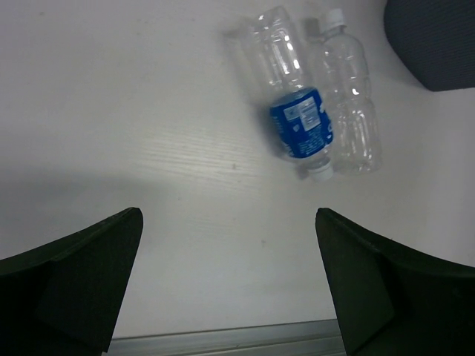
**Sweeping your eyes left to right across the picture, which one do you see second, the blue label at x=297, y=126 or the aluminium rail at x=223, y=343?**
the blue label

**During a left-to-right gripper sweep in the camera's view, is the blue label at x=297, y=126 reached before or after the gripper's present spot?**
after

